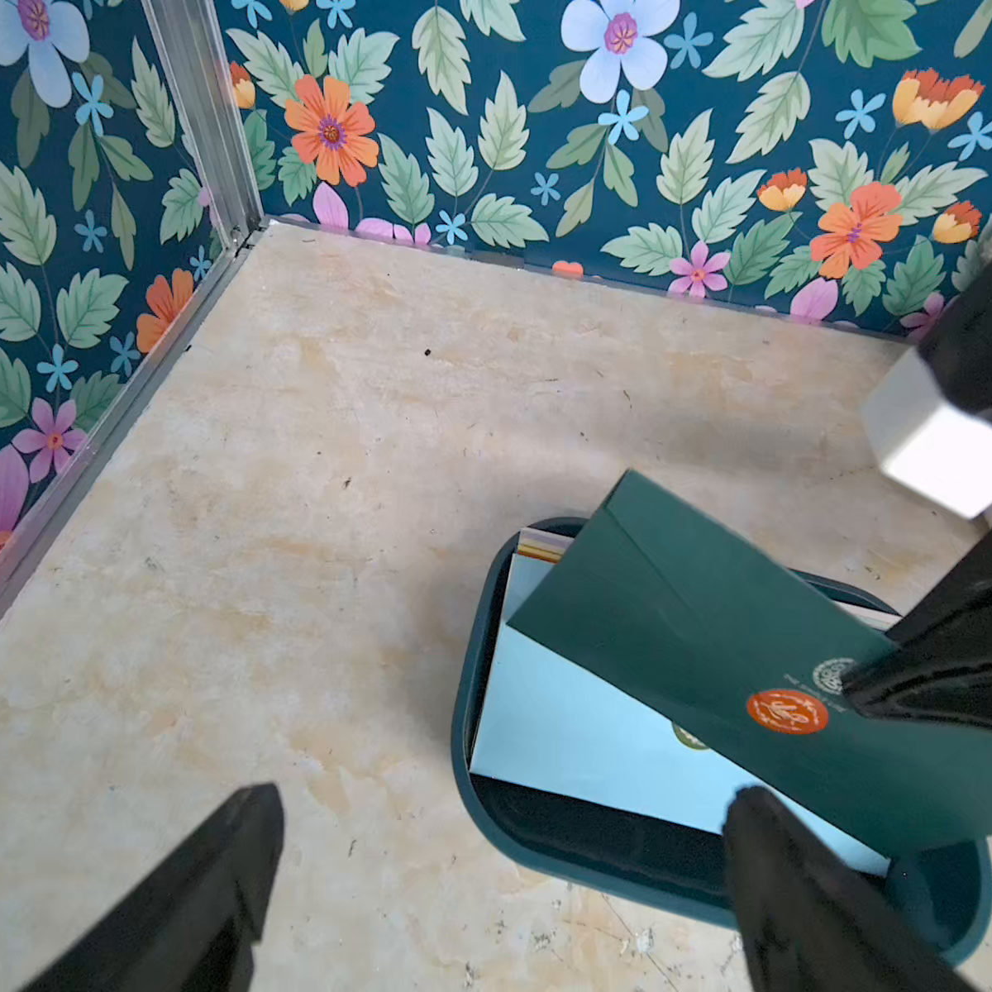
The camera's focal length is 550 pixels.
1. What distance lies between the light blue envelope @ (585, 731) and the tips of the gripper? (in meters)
0.167m
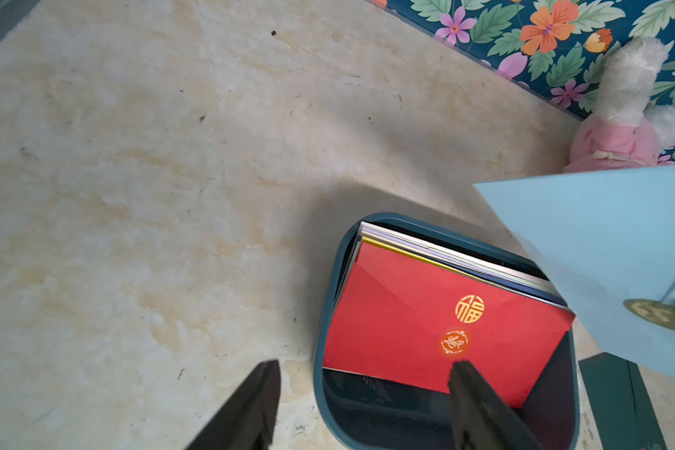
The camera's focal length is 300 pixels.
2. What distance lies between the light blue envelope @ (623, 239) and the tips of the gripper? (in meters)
0.114m
